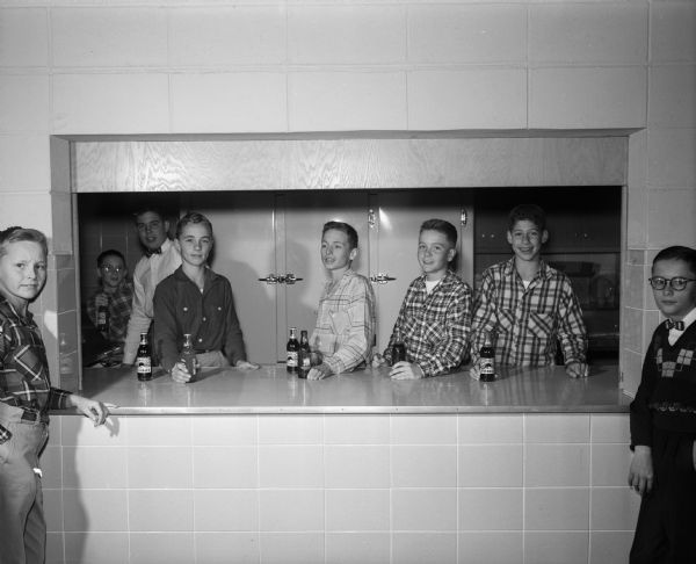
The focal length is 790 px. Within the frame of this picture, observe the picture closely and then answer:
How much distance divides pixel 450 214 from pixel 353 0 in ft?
10.2

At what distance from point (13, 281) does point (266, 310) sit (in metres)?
3.42

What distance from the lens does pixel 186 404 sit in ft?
9.36

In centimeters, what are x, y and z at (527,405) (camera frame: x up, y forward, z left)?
(-44, 279, -63)

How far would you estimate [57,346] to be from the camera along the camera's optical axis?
291 cm

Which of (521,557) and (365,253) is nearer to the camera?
(521,557)

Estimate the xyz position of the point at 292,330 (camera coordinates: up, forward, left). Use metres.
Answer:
(-0.20, 3.26, 0.23)

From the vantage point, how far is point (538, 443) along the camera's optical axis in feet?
9.23

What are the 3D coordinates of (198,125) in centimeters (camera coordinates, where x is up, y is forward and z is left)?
(56, 284, 54)

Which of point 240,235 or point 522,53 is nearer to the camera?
point 522,53

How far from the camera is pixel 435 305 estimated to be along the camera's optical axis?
326cm

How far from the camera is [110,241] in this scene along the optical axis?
244 inches

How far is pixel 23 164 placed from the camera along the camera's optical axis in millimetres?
2844

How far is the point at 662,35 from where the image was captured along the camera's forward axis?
9.20 ft

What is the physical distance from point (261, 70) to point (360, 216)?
9.78 feet

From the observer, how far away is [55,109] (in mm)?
2842

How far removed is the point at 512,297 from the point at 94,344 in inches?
136

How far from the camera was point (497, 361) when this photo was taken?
3.48 metres

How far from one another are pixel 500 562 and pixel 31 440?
65.3 inches

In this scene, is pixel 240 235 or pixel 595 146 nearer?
pixel 595 146

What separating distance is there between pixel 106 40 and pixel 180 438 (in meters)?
1.45
